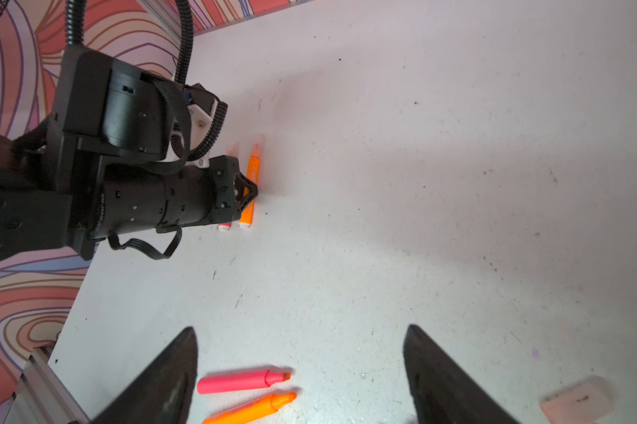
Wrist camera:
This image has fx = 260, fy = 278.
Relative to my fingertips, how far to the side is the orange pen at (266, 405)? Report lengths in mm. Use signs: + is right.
-27
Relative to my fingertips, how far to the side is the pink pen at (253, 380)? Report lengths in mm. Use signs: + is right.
-42
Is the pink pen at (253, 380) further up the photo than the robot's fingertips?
no
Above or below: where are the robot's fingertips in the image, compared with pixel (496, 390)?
above
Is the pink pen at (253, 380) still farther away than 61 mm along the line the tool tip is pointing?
yes
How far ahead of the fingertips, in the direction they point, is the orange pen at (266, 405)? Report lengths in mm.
78
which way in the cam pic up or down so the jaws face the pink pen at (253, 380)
down
